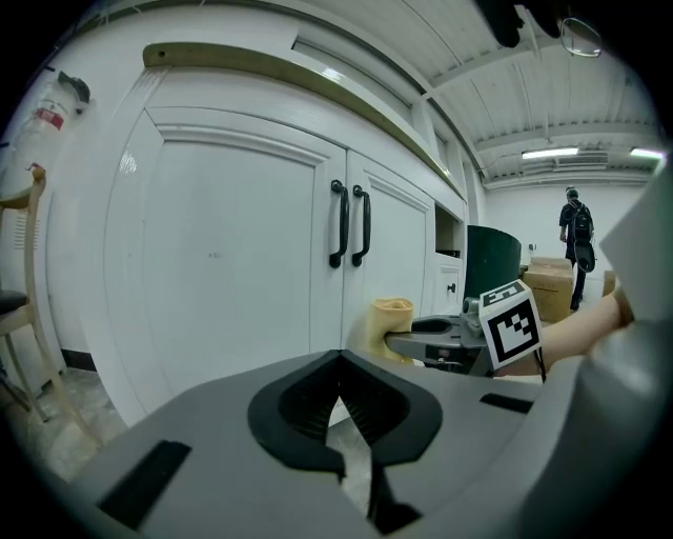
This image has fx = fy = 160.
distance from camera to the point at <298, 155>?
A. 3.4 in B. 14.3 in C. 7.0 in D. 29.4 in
C.

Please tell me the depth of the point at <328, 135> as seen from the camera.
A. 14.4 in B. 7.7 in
B.

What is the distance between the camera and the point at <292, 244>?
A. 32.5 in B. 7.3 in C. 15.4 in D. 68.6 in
B.

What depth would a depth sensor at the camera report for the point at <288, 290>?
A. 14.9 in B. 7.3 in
B.

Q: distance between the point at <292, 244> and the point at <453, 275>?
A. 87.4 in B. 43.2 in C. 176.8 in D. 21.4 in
D.

